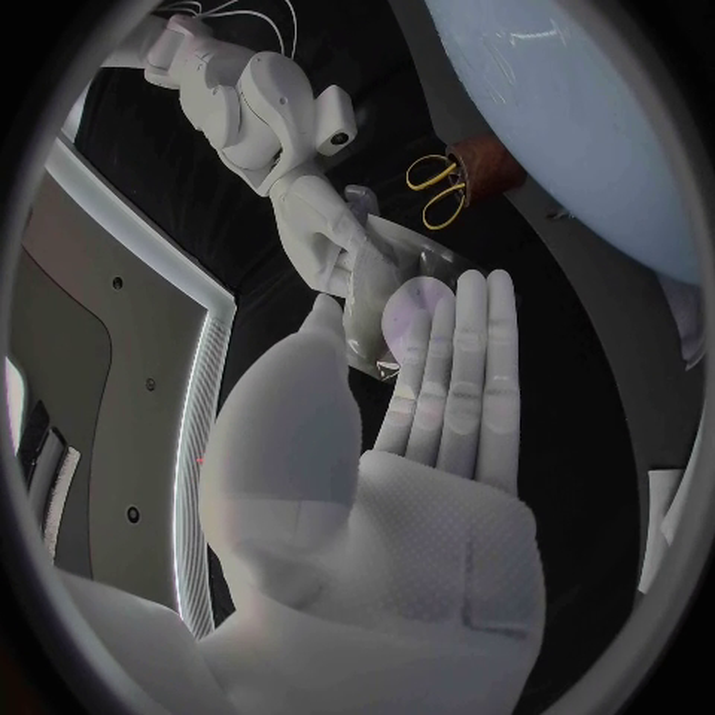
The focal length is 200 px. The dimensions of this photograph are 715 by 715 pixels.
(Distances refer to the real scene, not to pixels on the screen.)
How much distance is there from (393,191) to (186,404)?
1.627 m

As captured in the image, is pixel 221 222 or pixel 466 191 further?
pixel 221 222

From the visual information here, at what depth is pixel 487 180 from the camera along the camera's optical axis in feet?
0.703

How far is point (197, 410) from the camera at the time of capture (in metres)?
1.135

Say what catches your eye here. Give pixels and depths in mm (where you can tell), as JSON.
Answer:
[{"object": "packet", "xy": [373, 301]}, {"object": "brown holder", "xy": [489, 157], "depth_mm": 196}]

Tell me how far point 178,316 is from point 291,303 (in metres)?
0.884

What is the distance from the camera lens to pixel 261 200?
3.237 feet

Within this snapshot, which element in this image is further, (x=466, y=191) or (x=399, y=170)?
(x=399, y=170)

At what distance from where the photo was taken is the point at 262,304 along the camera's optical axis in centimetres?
127.7

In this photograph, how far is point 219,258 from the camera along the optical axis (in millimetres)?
1250

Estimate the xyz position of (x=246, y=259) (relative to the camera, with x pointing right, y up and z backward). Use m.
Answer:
(-0.832, 0.582, -1.299)

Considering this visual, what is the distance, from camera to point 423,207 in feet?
2.391

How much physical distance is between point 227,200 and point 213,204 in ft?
0.343

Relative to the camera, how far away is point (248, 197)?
3.155ft

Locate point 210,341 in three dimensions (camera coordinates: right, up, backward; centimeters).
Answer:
(-113.3, 10.1, -130.7)

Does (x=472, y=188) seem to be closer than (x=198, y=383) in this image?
Yes

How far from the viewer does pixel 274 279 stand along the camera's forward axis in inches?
50.44

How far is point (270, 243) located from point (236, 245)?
0.266 meters
